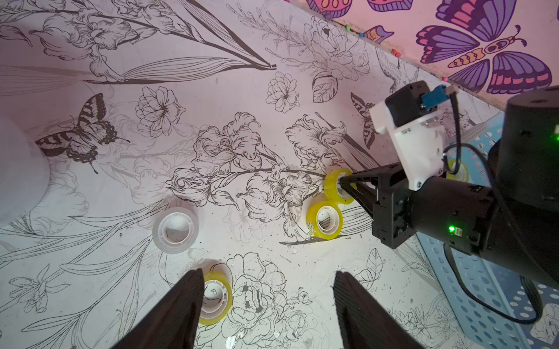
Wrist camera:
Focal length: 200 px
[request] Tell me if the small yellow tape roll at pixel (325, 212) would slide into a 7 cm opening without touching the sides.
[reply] Yep
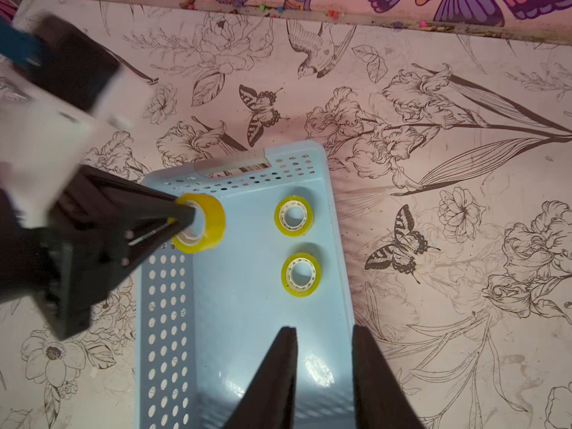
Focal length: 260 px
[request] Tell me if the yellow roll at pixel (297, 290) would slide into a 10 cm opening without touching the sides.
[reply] Yep
